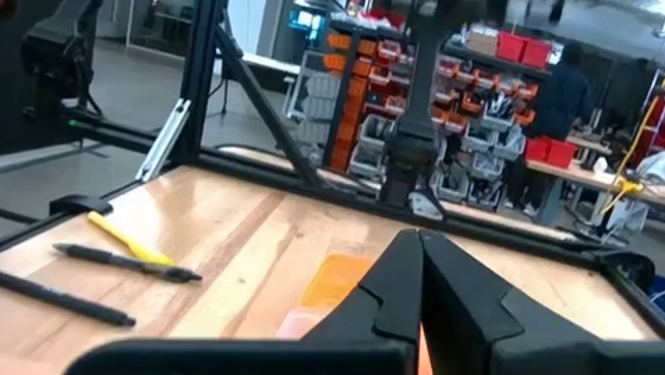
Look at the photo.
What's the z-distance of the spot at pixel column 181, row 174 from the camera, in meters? 0.72
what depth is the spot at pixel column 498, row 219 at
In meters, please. 0.82
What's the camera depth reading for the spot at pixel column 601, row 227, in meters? 3.14
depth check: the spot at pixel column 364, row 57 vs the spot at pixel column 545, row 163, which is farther spot at pixel column 364, row 57
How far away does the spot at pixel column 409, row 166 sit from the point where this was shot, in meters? 0.73
